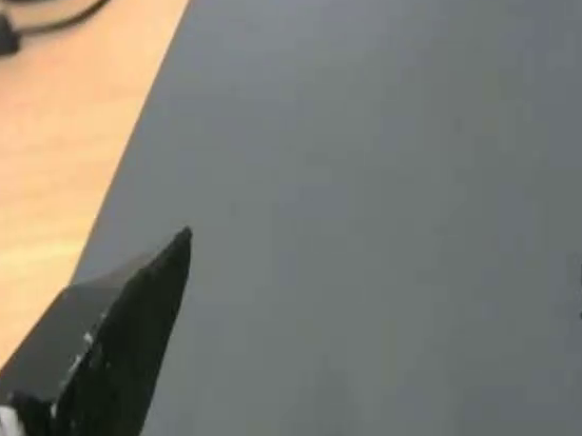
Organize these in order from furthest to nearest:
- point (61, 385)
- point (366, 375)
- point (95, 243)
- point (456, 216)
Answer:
point (95, 243)
point (456, 216)
point (366, 375)
point (61, 385)

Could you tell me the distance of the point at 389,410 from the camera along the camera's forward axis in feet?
0.599

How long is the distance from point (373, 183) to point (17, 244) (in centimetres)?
19.7

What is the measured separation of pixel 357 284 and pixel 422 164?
6.9cm

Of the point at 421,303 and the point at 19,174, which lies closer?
the point at 421,303

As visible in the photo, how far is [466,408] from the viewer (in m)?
0.176

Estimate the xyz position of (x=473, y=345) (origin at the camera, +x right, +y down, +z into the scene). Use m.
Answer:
(0.071, 0.037, 0.190)

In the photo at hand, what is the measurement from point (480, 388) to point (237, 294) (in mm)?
110

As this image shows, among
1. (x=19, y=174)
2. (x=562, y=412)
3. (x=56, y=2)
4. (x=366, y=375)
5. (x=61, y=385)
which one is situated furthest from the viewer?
(x=56, y=2)

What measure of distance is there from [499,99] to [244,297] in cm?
16.4

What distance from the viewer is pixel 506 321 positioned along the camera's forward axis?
0.634 feet

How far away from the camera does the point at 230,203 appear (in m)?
0.274

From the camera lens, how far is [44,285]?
0.270m

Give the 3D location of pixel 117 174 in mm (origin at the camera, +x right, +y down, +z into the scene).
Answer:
(-101, -19, 315)

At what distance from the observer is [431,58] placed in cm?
32.0

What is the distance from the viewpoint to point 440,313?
7.97 inches

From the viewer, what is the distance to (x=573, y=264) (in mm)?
202

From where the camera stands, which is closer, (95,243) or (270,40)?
(95,243)

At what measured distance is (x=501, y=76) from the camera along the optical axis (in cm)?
29.3

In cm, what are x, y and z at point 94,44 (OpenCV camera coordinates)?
(-16.2, -10.7, 45.1)

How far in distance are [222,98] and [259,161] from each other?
0.068 meters

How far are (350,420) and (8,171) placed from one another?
273 millimetres
